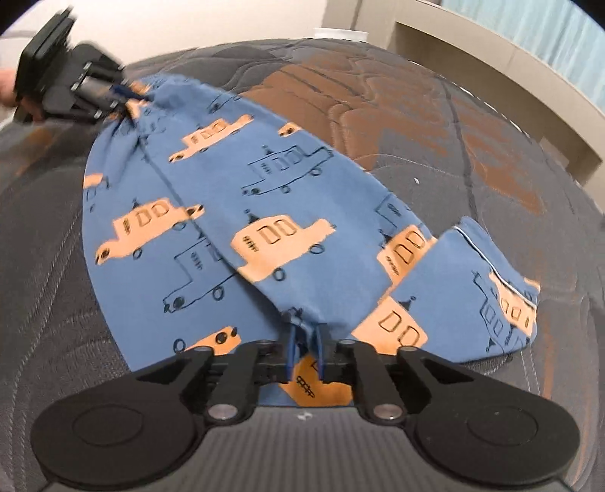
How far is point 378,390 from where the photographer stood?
6.4 centimetres

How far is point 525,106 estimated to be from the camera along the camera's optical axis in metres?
1.19

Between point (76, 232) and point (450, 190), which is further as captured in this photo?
point (450, 190)

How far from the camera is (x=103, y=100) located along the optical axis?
234 millimetres

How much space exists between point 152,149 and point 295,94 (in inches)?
11.54

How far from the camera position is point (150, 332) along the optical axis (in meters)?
0.14

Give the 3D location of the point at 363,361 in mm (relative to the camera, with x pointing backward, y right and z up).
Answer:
(-84, 17, -31)

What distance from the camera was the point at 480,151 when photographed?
0.49 metres

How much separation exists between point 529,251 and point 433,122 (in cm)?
34.1

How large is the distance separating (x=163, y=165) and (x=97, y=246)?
103 millimetres

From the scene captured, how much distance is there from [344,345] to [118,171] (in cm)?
26.1

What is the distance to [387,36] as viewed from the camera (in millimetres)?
1212

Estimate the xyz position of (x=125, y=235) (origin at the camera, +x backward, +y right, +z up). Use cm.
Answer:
(-18.5, -14.5, 2.2)

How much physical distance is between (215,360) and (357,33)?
4.524 ft

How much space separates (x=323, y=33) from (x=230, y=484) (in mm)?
1270

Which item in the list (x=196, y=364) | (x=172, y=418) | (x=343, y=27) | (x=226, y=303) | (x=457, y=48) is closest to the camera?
(x=172, y=418)

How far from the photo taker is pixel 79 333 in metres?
0.14

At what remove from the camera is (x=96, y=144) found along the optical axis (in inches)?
8.92

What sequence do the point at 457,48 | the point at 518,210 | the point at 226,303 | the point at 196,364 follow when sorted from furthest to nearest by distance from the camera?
the point at 457,48
the point at 518,210
the point at 226,303
the point at 196,364

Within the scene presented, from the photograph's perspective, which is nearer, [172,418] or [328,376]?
[172,418]

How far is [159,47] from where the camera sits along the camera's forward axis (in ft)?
3.06

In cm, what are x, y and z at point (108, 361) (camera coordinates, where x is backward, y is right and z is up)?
(-13.6, -12.9, -6.3)

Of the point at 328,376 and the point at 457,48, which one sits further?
the point at 457,48
